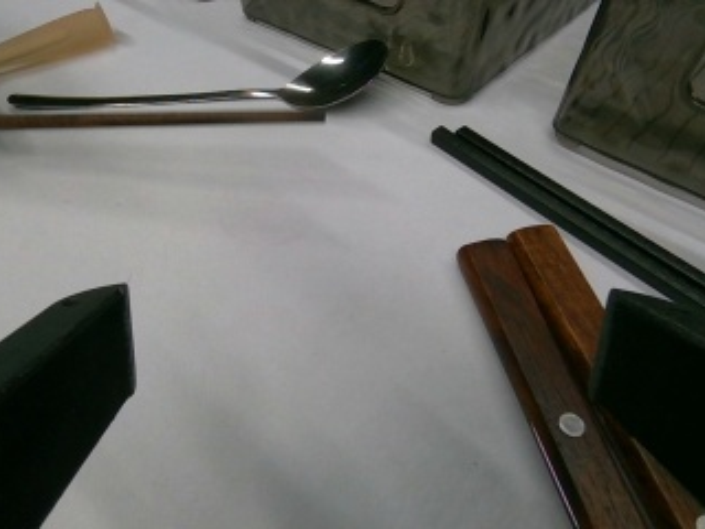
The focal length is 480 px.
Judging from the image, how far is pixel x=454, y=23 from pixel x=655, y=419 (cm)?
16.3cm
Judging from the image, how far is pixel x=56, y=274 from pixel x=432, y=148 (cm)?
14.9cm
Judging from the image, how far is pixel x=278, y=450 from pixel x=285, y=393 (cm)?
1.6cm
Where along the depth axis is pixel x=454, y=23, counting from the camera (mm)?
190mm
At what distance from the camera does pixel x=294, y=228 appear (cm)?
16.9cm
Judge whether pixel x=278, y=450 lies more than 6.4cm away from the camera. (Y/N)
Y
